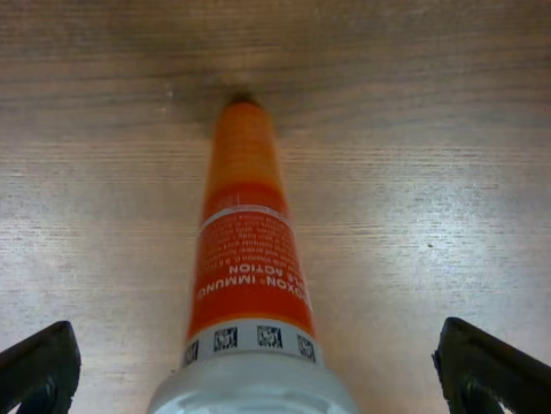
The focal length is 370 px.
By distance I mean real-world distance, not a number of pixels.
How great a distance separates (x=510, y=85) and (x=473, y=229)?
0.081 metres

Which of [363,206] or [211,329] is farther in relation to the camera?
[363,206]

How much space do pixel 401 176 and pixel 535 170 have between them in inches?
2.82

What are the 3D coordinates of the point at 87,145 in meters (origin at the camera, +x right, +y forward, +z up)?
(-0.089, 0.173, 0.029)

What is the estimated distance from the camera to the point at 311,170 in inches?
7.45

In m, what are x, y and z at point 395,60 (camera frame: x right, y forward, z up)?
(0.052, 0.164, 0.064)

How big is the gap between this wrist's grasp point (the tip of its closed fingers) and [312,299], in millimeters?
146

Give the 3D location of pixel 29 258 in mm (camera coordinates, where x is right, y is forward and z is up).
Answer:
(-139, 204, -29)

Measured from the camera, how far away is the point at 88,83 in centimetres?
15.9

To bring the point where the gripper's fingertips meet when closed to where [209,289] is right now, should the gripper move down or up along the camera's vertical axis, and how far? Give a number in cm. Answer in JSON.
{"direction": "up", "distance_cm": 1.7}

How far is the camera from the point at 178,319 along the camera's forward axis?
237 mm

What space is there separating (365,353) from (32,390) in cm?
23.4

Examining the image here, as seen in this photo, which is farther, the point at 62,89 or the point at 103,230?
the point at 103,230

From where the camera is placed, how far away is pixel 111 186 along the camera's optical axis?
0.608 ft

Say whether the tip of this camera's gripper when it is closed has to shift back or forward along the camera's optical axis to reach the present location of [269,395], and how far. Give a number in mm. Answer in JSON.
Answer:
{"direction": "back", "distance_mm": 38}

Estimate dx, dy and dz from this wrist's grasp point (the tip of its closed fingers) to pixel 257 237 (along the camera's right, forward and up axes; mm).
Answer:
(0, -7, 27)

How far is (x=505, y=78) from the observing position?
0.172m

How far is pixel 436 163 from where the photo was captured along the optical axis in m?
0.192

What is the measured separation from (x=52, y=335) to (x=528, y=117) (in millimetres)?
212

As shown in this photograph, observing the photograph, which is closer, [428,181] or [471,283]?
[428,181]

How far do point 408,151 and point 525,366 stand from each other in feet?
0.435

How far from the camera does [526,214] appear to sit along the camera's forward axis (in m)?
0.213

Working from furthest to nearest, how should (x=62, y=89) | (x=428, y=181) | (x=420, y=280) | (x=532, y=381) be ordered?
(x=420, y=280), (x=428, y=181), (x=62, y=89), (x=532, y=381)

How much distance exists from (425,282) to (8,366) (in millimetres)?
221

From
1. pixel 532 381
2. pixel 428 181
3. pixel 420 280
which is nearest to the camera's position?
pixel 532 381

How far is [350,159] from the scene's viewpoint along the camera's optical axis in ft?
0.615

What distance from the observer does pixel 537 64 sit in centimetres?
17.0
